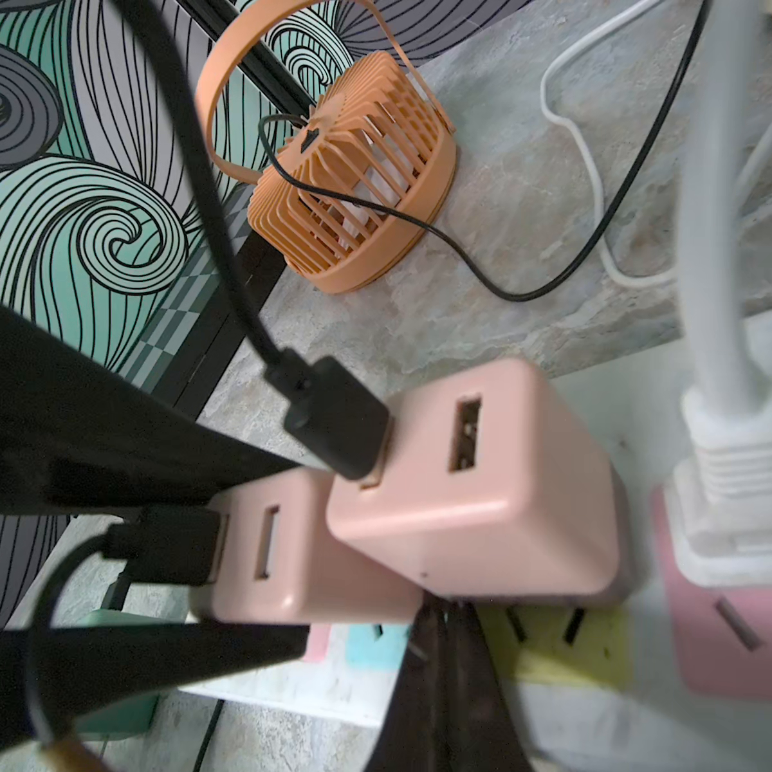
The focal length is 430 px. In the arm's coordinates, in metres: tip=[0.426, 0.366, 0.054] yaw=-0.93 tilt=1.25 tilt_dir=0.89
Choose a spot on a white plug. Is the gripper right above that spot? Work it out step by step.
White plug: pixel (759, 528)
Spot straight below the gripper: (533, 660)
Offset right in the image: about 0.063 m
Offset up in the image: about 0.006 m
Image right, in the arm's axes = (cos(yaw), sin(yaw)) = (cos(-0.93), sin(-0.93)) = (0.598, -0.802)
Image up, in the arm's axes = (-sin(yaw), cos(yaw)) = (0.802, 0.598)
Move = offset right * image right + offset up * image up = 0.063 * (0.598, -0.802) + 0.006 * (0.802, 0.598) = (0.042, -0.047) m
Target = tip + move = (0.426, 0.366) + (0.042, -0.047) = (0.468, 0.319) m
Distance to move = sqrt(0.042^2 + (-0.047)^2) = 0.063 m
Lined up (within 0.02 m)? 0.063 >= 0.02, so no
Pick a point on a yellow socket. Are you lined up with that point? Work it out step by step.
Yellow socket: pixel (564, 652)
Spot straight below the gripper: (533, 660)
Offset right in the image: about 0.020 m
Offset up in the image: about -0.004 m
Image right, in the arm's axes = (cos(yaw), sin(yaw)) = (cos(-0.93), sin(-0.93)) = (0.598, -0.802)
Image up, in the arm's axes = (-sin(yaw), cos(yaw)) = (0.802, 0.598)
Move = offset right * image right + offset up * image up = 0.020 * (0.598, -0.802) + (-0.004) * (0.802, 0.598) = (0.009, -0.018) m
Target = tip + move = (0.426, 0.366) + (0.009, -0.018) = (0.435, 0.348) m
Distance to move = sqrt(0.009^2 + (-0.018)^2) = 0.02012 m
Lined up (within 0.02 m)? 0.02012 >= 0.02, so no
